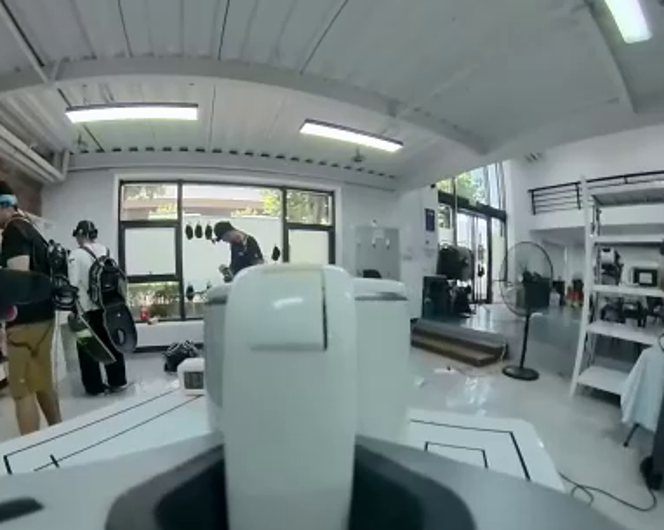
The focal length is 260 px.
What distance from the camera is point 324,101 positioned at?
2.343 meters

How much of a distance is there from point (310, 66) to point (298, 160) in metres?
2.057

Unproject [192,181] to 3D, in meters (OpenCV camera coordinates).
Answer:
(-2.111, -1.346, 3.699)

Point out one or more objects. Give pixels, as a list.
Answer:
- handle [287,452]

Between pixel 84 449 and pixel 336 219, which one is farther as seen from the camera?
pixel 336 219

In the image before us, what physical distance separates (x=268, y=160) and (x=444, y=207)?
3639 millimetres

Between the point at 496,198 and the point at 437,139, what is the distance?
3.403 m

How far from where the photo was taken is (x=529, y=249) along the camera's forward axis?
8.924 feet

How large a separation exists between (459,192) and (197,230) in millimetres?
5132

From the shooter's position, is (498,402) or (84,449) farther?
(498,402)

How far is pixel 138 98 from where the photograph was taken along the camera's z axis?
2.037 meters

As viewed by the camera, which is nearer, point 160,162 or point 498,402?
point 498,402

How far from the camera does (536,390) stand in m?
2.039

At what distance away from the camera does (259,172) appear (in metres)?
3.938

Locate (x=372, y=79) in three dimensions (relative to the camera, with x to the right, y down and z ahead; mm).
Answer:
(406, -1731, 2255)

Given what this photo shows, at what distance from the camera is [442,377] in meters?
2.469

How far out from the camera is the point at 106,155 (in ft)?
9.396

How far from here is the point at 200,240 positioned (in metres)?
3.782
